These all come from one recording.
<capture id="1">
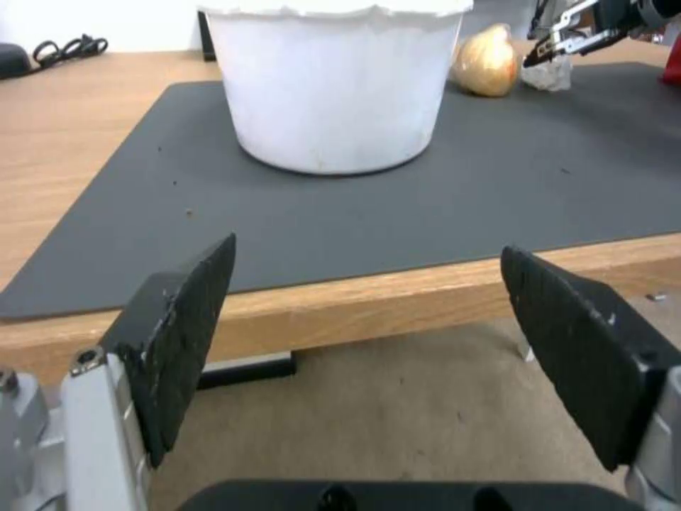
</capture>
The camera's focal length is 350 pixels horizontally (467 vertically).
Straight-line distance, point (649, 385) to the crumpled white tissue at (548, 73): 501 mm.
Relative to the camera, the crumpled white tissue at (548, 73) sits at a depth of 469 mm.
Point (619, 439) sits 78 mm from the camera.
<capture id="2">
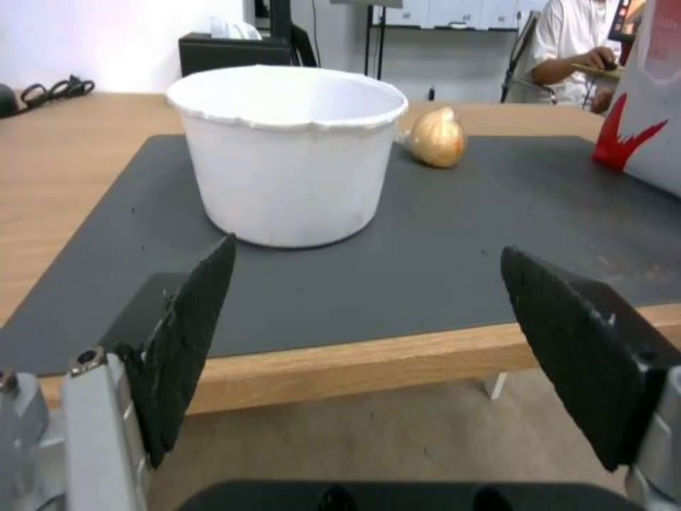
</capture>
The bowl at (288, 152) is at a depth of 284 mm.
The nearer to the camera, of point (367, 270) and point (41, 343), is point (41, 343).
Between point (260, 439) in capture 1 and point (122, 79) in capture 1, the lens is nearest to point (122, 79) in capture 1.
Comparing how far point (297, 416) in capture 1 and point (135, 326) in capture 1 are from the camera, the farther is point (297, 416) in capture 1.
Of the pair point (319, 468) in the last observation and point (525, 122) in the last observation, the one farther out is point (319, 468) in the last observation.
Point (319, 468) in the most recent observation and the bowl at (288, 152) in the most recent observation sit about 937 mm from each other.
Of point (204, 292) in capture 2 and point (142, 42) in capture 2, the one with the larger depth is point (142, 42) in capture 2.
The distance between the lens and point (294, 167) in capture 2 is 292 mm.
